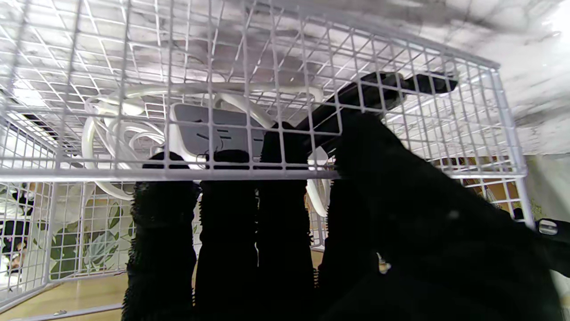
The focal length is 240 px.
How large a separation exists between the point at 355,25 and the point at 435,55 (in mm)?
74

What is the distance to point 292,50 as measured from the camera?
6.78 inches

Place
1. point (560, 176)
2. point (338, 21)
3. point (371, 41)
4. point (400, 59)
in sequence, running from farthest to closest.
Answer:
point (560, 176)
point (400, 59)
point (371, 41)
point (338, 21)

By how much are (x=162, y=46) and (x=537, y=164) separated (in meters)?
1.471

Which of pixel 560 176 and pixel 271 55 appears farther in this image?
pixel 560 176

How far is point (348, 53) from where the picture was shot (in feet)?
0.592

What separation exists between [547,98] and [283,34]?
36.0 centimetres

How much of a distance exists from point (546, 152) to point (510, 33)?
2.552 feet

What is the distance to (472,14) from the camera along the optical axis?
152mm

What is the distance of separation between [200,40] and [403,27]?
0.134 metres

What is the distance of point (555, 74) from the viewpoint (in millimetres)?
239

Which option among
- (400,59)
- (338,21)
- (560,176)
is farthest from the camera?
(560,176)

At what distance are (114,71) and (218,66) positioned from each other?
0.078m

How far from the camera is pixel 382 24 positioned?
0.156 m

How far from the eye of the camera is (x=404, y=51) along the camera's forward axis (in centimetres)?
18.0

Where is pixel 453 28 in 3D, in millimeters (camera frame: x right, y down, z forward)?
(119, -92, 164)

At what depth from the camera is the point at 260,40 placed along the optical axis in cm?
15.8

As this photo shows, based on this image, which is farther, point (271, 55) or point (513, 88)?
point (513, 88)

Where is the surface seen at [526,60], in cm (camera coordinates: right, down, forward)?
(21.9, -9.0, 21.1)

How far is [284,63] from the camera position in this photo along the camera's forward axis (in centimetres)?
18.7

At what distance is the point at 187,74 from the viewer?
0.191 m

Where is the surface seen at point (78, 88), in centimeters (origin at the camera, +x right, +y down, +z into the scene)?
(-16.7, -6.2, 20.1)
